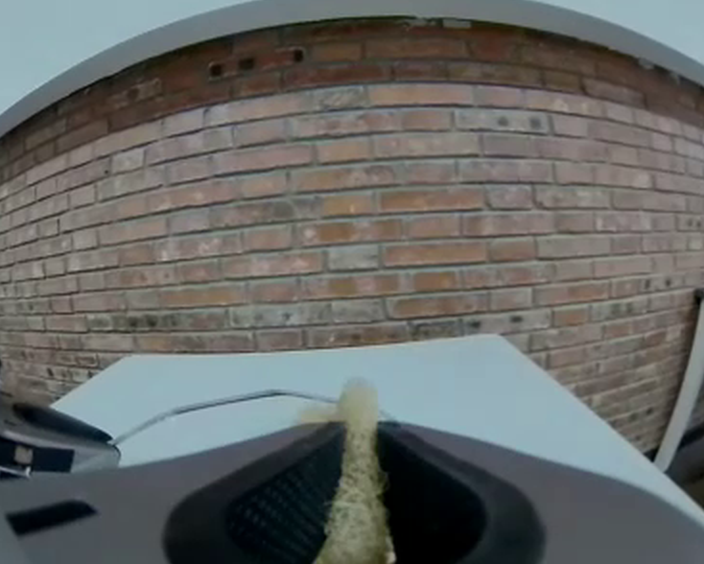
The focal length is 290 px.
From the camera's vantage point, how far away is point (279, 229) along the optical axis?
0.62 metres

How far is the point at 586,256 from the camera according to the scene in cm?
60.2

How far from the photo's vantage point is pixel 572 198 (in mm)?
578

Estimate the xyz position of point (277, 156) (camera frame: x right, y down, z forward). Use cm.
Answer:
(-16.2, -26.9, 58.6)

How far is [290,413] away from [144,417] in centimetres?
22.2

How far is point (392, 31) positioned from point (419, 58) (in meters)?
0.09

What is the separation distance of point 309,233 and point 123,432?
48.5 cm

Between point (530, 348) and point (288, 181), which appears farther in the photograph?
point (530, 348)

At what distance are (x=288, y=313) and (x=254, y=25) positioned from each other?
0.63m

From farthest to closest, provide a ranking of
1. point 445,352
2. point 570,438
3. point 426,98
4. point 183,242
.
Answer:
point 183,242 > point 426,98 > point 445,352 > point 570,438

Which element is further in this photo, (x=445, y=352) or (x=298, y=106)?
(x=298, y=106)

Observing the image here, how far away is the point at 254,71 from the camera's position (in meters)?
0.55

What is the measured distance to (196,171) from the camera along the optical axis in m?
0.60

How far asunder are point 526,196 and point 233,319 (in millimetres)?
738

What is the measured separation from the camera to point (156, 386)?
43.9 cm

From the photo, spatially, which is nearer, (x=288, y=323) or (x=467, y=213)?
(x=467, y=213)

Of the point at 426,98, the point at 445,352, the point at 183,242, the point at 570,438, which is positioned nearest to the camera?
the point at 570,438

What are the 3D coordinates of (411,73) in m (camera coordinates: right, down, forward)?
(0.126, -0.453, 0.541)

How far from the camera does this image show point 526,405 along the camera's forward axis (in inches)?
12.30

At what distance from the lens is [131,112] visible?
1.865 ft

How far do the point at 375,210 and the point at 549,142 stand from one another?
1.473 feet

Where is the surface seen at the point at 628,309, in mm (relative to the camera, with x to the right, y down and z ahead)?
(778, 82, 624)

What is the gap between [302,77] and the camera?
55.0 centimetres
